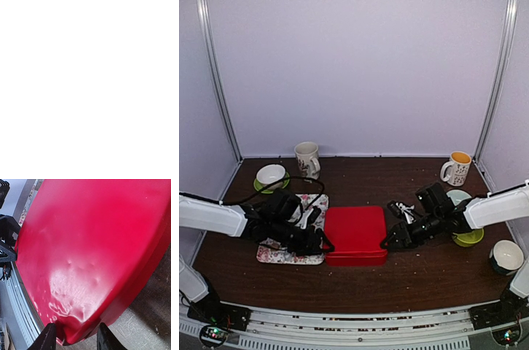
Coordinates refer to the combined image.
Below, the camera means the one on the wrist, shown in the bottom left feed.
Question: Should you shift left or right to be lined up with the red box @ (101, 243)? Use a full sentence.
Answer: The red box @ (101, 243) lies to the gripper's right.

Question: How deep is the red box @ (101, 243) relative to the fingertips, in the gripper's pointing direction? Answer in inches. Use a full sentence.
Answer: The along-axis distance from the fingertips to the red box @ (101, 243) works out to 0.2 inches.

